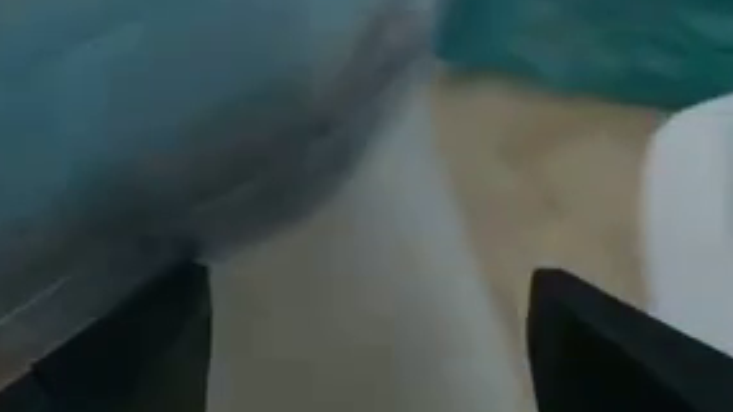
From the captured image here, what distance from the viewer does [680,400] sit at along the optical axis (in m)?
0.074

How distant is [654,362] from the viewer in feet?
0.266

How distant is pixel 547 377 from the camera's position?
0.101 m

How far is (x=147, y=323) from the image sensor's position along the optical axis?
88mm

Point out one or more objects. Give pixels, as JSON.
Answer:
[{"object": "bin wall", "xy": [349, 395]}]

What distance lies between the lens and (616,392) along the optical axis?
8.5 cm

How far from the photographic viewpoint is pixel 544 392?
0.332 feet

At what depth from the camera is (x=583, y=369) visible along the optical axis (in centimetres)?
9.1
